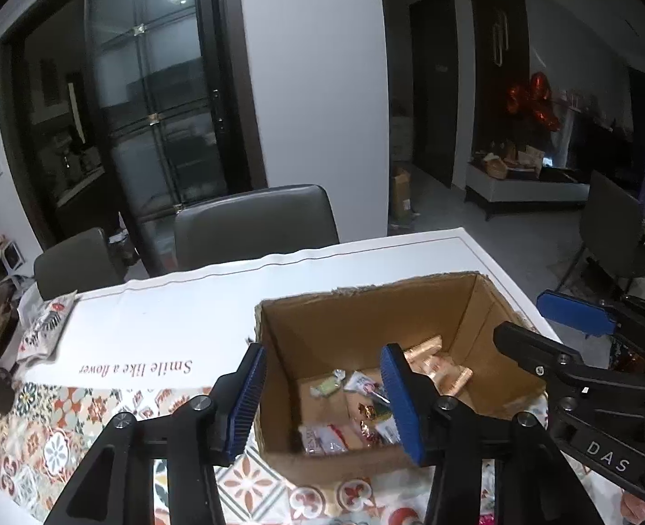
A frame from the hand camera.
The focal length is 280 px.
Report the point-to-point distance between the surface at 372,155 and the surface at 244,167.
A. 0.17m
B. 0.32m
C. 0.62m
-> C
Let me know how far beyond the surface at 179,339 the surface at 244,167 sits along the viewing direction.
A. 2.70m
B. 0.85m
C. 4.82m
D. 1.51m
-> B
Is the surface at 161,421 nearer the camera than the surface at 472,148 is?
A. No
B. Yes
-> B
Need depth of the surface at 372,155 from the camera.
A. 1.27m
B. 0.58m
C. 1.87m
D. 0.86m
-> A
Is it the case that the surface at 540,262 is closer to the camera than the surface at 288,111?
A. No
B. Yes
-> A
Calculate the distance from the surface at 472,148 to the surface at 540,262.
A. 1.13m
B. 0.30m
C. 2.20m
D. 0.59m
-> A
